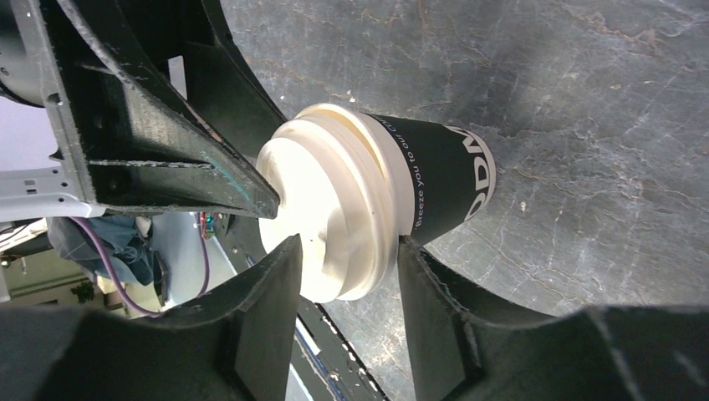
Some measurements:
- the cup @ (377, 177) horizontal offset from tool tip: right: 1.1 centimeters
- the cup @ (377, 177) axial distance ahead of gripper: 1.4 centimeters
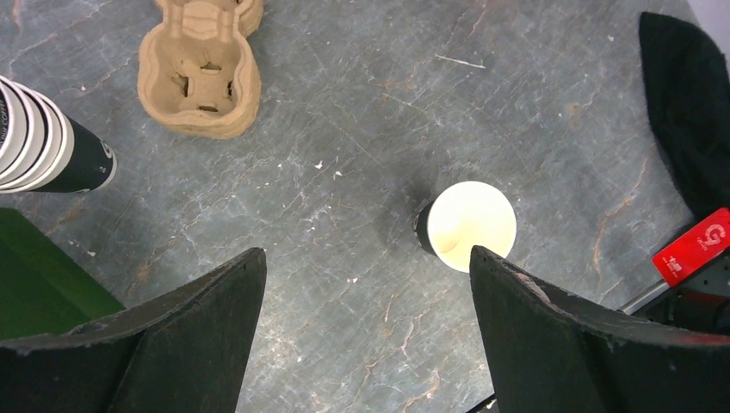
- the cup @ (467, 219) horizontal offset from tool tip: right: 9.8 centimeters
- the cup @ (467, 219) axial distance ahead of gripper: 14.1 centimeters
